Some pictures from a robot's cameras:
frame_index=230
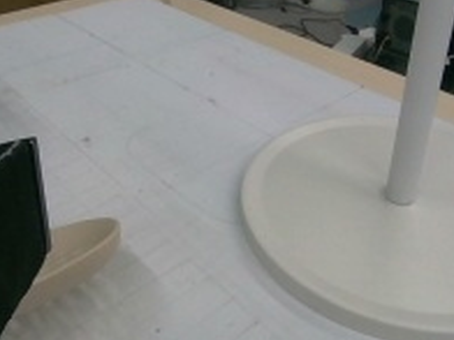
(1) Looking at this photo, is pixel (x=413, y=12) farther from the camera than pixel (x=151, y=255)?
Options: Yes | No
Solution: Yes
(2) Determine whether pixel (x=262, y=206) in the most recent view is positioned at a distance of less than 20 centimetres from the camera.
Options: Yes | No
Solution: No
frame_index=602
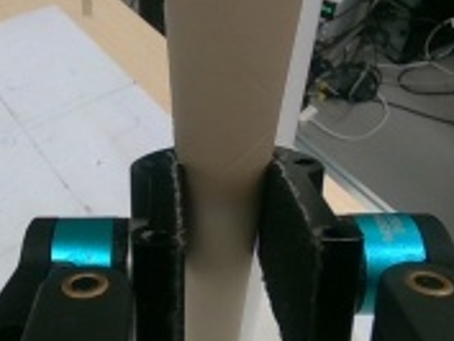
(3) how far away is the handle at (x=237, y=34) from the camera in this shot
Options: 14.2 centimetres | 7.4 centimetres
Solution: 7.4 centimetres
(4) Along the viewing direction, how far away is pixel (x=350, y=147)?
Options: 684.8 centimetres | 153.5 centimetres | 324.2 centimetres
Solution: 153.5 centimetres
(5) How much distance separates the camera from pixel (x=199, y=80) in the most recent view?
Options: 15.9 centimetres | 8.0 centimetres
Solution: 8.0 centimetres
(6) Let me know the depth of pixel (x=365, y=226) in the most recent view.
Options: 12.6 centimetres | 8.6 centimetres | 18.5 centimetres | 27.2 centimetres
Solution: 8.6 centimetres
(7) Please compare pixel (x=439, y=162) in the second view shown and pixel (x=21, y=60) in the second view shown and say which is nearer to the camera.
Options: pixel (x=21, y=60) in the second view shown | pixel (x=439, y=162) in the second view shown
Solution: pixel (x=21, y=60) in the second view shown
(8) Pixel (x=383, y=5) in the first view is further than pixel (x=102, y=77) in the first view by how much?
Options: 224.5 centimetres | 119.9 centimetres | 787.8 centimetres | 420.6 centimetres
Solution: 119.9 centimetres
